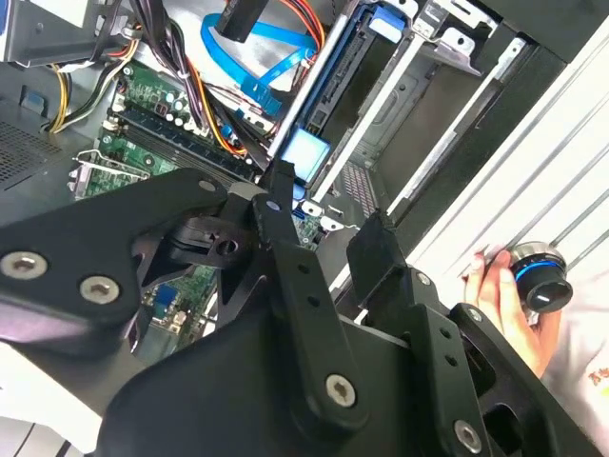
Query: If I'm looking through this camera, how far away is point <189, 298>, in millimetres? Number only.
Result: 460
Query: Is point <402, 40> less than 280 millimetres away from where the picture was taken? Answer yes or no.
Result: Yes
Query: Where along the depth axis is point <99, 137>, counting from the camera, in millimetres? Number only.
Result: 374
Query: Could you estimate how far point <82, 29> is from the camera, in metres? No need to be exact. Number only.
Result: 0.25
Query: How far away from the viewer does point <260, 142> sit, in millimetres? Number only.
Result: 305
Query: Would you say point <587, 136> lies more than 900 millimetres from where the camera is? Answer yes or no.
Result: No
